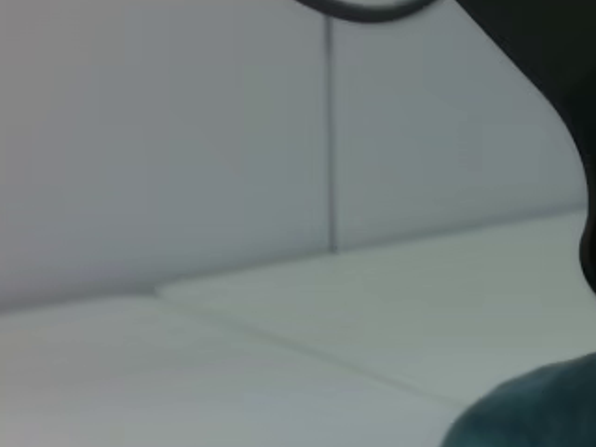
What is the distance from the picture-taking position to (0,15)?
0.783 meters

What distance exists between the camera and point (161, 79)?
2.827 ft

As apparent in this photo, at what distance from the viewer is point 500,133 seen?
1089mm

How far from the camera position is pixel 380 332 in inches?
29.73

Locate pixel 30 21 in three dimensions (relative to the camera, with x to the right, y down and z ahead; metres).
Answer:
(-0.181, -0.137, 0.795)

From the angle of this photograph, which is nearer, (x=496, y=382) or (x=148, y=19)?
(x=496, y=382)

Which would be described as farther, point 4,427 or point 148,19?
point 148,19

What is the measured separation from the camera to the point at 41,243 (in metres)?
0.842

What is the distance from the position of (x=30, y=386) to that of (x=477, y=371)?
261 mm

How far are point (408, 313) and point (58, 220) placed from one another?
10.46 inches

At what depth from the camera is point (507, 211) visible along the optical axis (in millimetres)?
1127

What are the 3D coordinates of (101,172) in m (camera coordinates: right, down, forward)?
(-0.145, -0.038, 0.854)

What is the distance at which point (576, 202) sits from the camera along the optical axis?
119.5cm

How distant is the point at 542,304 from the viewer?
0.832 m

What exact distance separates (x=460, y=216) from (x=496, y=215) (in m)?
0.052

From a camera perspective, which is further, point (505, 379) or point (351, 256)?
point (351, 256)

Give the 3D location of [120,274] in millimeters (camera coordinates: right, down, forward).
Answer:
(-137, 40, 885)

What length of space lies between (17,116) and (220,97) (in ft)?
0.528

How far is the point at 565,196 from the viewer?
1180 millimetres

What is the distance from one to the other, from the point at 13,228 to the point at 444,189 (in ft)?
1.362

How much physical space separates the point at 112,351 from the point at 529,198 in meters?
0.555
